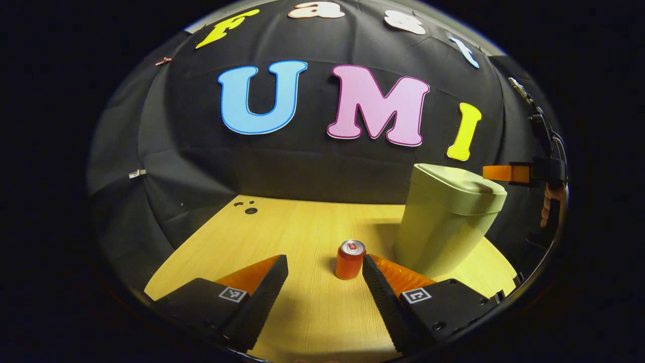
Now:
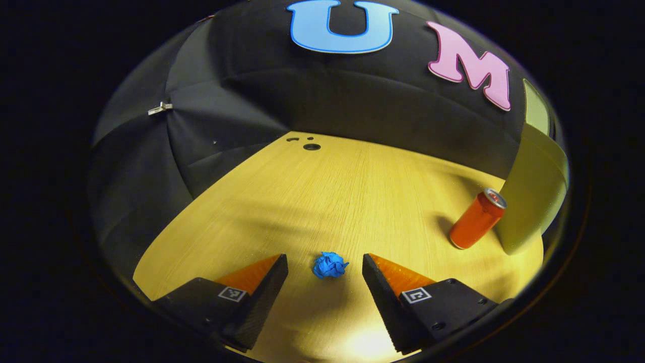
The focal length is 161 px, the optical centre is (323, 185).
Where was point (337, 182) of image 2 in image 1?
[260, 238]
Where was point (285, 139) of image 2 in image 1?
[233, 204]
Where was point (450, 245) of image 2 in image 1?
[337, 277]
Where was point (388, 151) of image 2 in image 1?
[309, 206]
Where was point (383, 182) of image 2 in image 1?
[293, 236]
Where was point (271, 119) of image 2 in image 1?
[221, 185]
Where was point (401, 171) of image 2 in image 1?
[313, 224]
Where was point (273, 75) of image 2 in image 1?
[217, 153]
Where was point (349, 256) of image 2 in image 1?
hidden
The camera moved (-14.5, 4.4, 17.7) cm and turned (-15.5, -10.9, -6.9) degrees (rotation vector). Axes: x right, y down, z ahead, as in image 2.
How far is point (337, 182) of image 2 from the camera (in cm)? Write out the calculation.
Same point in image 1: (260, 238)
Lens distortion: too large to triangulate
Estimated depth ≈ 33.2 cm
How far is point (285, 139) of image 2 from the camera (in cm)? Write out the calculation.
Same point in image 1: (233, 204)
Lens distortion: too large to triangulate
Estimated depth ≈ 54.0 cm
